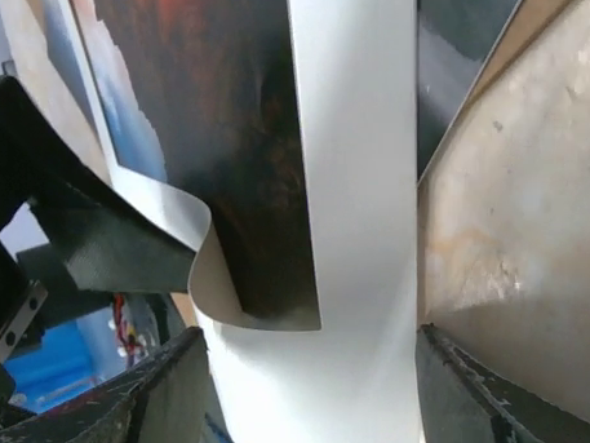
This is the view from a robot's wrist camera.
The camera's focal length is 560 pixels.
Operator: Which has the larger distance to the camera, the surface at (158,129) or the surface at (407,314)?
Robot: the surface at (158,129)
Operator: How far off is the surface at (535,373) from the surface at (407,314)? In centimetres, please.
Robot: 3.7cm
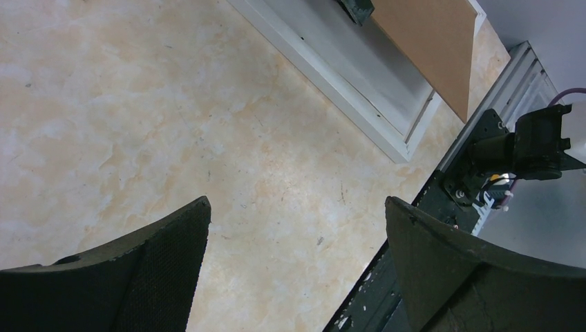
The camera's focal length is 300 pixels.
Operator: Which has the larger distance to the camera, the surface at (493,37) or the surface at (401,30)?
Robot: the surface at (493,37)
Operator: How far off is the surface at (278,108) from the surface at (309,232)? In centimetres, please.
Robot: 15.7cm
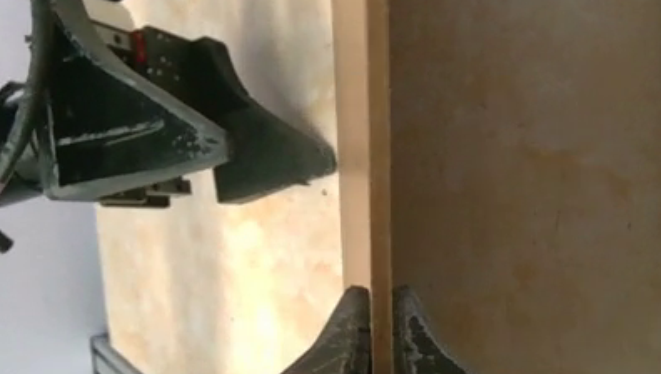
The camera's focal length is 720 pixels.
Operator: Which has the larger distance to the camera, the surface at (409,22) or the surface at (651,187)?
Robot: the surface at (409,22)
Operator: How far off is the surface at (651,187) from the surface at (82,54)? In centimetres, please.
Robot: 24.8cm
